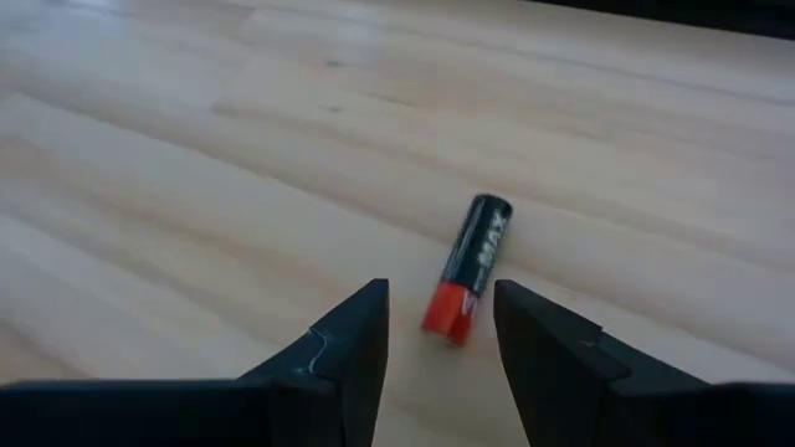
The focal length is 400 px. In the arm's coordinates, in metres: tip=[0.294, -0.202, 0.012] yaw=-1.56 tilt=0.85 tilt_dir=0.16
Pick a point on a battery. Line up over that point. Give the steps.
Battery: at (473, 255)
Going straight down, the gripper lands at: (443, 308)
Offset right in the picture ≈ 0.010 m
Offset up in the picture ≈ 0.016 m
Picture right, in the arm's axes = (cos(yaw), sin(yaw)) = (cos(-1.56), sin(-1.56)) = (0.011, -1.000)
Picture up, in the arm's axes = (-sin(yaw), cos(yaw)) = (1.000, 0.011)
Move = offset right × picture right + offset up × picture up = 0.010 × (0.011, -1.000) + 0.016 × (1.000, 0.011) = (0.016, -0.010) m
Target = tip + move = (0.294, -0.202) + (0.016, -0.010) = (0.310, -0.212) m
Length of the move = √(0.016² + (-0.010)²) = 0.019 m
Lined up already (within 0.02 m)? 0.019 < 0.02, so yes
